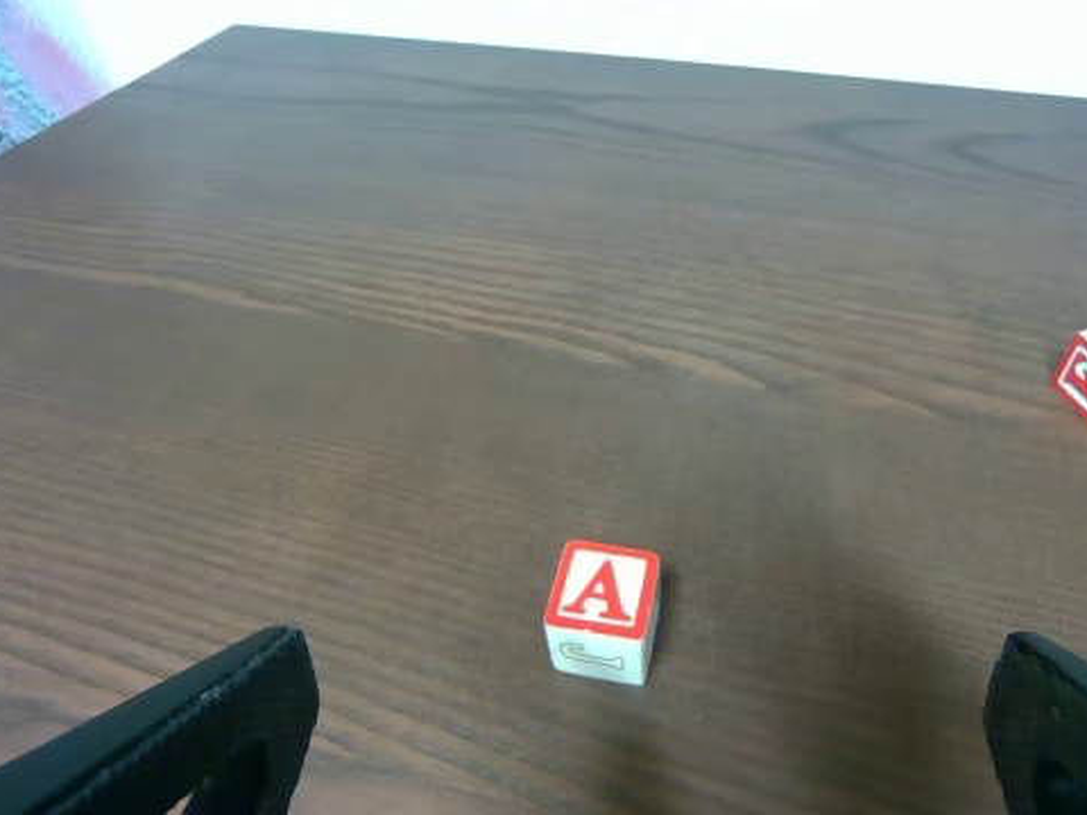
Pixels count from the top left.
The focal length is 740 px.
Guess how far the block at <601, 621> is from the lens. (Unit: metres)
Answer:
0.212 metres
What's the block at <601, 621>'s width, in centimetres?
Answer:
3.2 centimetres
